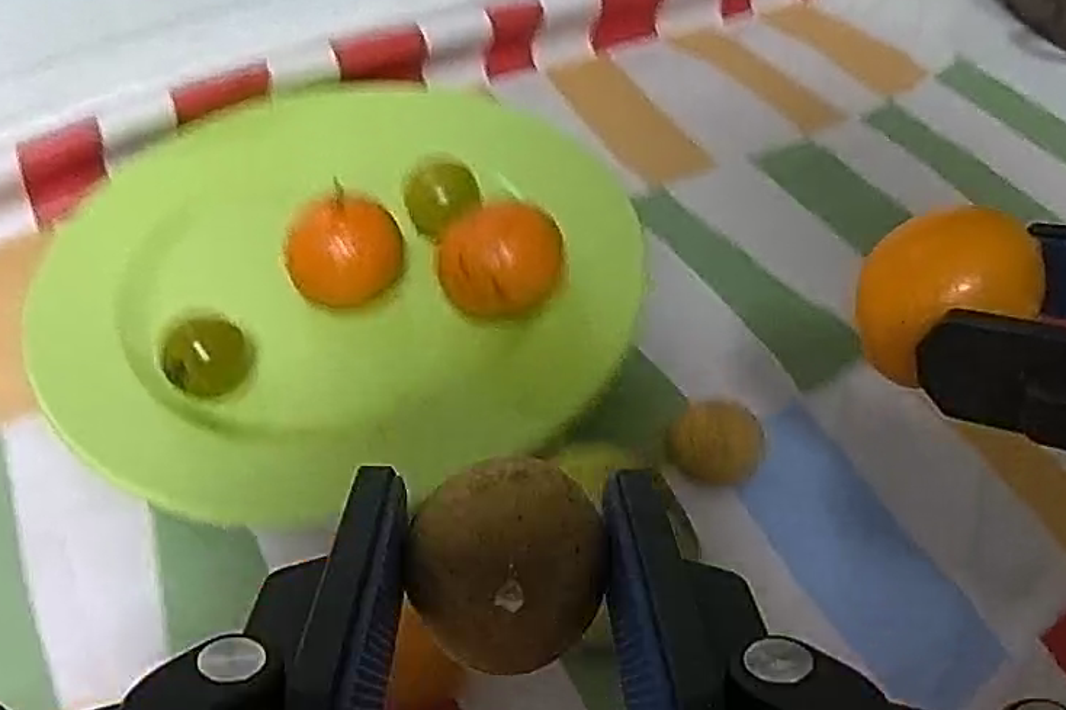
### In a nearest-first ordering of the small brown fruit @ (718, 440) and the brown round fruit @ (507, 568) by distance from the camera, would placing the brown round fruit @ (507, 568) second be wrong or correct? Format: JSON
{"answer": "wrong"}

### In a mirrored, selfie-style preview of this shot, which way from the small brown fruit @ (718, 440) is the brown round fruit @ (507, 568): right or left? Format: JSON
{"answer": "right"}

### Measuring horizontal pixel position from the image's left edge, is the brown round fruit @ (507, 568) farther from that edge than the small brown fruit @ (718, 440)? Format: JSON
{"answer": "no"}

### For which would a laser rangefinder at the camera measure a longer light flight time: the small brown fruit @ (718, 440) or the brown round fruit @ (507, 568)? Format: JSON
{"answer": "the small brown fruit"}

